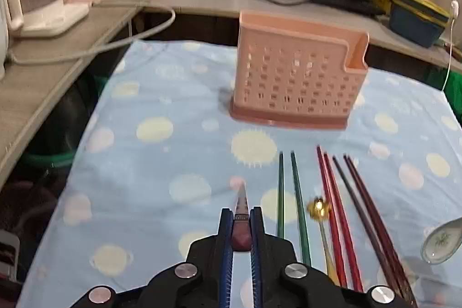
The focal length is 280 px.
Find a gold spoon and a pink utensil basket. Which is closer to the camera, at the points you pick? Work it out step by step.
Gold spoon: pixel (319, 210), depth ≈ 30.4 cm
Pink utensil basket: pixel (296, 75), depth ≈ 35.4 cm
Compare the depths: 30.4 < 35.4
Closer: gold spoon
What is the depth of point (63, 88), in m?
0.339
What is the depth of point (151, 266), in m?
0.245
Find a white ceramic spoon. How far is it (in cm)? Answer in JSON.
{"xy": [451, 235], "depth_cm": 19.4}
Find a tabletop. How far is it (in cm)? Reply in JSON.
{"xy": [158, 166], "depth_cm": 33.3}
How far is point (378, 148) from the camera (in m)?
0.398
